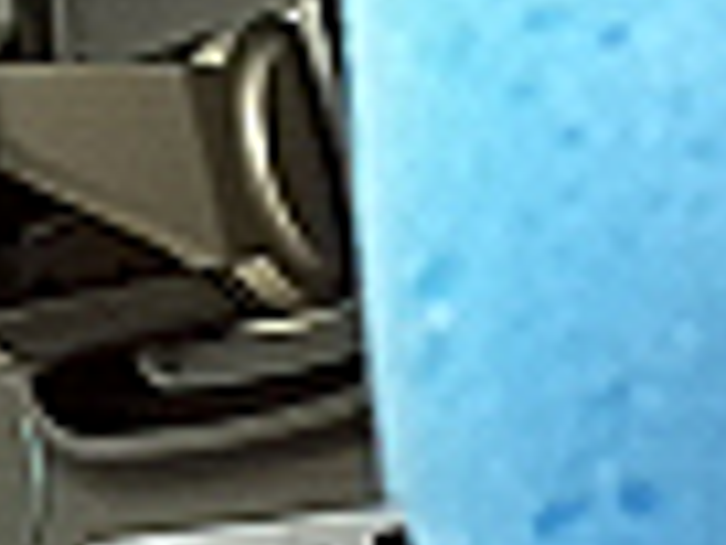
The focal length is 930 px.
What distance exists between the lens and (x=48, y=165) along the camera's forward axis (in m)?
0.29

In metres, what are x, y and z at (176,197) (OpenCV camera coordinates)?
(-0.061, -0.025, 0.324)

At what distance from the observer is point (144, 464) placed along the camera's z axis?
0.49m

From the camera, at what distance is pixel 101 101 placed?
0.31 m

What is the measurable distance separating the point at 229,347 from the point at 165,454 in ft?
0.23

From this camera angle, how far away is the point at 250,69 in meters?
0.37

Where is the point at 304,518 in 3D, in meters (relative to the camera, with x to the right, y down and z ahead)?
(-0.025, 0.114, 0.448)

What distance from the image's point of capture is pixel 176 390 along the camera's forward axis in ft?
1.71

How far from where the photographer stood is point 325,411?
41.1cm

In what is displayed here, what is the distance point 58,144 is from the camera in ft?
0.96

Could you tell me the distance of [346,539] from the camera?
0.44 m

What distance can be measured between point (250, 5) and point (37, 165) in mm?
220

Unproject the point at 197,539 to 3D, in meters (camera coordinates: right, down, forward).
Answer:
(-0.078, 0.130, 0.476)

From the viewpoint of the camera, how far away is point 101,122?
0.31 meters

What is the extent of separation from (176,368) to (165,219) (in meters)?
0.21
